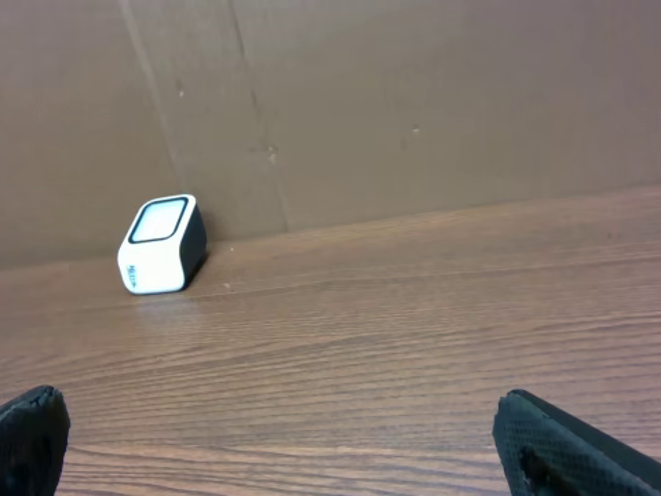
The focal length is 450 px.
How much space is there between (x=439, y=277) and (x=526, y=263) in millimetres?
85

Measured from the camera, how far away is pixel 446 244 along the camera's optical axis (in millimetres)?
538

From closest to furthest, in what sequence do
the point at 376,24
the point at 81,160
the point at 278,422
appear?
the point at 278,422, the point at 376,24, the point at 81,160

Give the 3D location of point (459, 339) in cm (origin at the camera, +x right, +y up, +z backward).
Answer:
(10.6, -7.6, -38.5)

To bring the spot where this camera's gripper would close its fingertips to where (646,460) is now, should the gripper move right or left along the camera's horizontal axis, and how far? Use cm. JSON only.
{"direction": "right", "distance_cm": 5.5}

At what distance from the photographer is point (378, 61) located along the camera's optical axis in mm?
549

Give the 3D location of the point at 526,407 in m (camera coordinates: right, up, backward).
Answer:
(0.037, -0.030, -0.088)

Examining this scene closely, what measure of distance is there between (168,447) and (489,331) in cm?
27.4

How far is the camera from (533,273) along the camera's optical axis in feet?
1.483

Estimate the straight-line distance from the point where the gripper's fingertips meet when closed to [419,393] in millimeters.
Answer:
266

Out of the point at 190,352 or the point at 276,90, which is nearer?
the point at 190,352

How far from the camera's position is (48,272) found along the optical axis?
0.697 m

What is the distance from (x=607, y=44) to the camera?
52.0 cm

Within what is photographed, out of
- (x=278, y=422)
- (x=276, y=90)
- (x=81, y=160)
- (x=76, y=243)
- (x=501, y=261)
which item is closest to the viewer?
(x=278, y=422)

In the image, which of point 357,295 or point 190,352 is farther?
point 357,295

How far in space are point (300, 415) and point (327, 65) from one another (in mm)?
416

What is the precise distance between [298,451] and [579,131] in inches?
19.57

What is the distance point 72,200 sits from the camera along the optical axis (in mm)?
690

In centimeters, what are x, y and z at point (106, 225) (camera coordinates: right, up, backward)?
(-37.1, 3.8, -70.4)

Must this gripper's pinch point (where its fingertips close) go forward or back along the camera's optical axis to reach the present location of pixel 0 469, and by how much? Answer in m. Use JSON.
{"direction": "back", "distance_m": 0.025}

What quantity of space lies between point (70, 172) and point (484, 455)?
2.225 ft

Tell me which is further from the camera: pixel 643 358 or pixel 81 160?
pixel 81 160

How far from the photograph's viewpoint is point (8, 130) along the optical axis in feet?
2.110

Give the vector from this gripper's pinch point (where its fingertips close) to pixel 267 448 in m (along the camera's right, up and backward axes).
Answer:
(-0.035, -0.108, -0.221)

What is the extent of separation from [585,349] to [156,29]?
0.583m

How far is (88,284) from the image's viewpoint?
0.622 metres

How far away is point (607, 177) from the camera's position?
1.931ft
